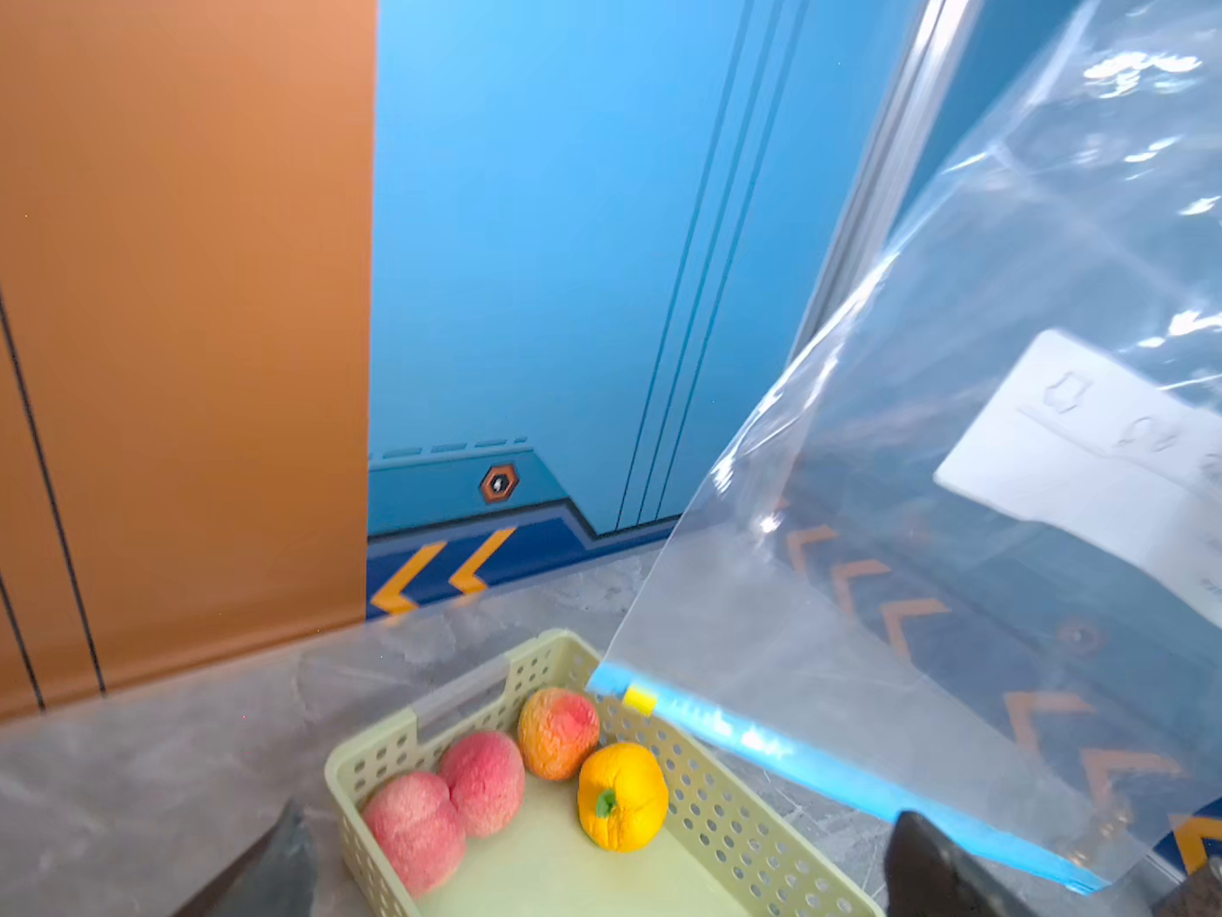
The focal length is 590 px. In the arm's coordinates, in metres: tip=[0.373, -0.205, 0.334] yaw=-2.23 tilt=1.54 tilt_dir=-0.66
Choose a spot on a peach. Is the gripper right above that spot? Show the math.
Peach: pixel (412, 818)
Going straight down, the gripper lands: below the image
Offset right in the image ≈ -0.065 m
Offset up in the image ≈ 0.169 m
Image right, in the arm's axes = (cos(yaw), sin(yaw)) = (cos(-2.23), sin(-2.23)) = (-0.612, -0.790)
Image up, in the arm's axes = (-sin(yaw), cos(yaw)) = (0.790, -0.612)
Move = offset right × image right + offset up × image up = -0.065 × (-0.612, -0.790) + 0.169 × (0.790, -0.612) = (0.173, -0.052) m
Goal = tip + move = (0.373, -0.205) + (0.173, -0.052) = (0.546, -0.257) m
Length of the move = √(0.173² + (-0.052)²) = 0.181 m
Lined up (within 0.02 m)? 0.181 ≥ 0.02, so no
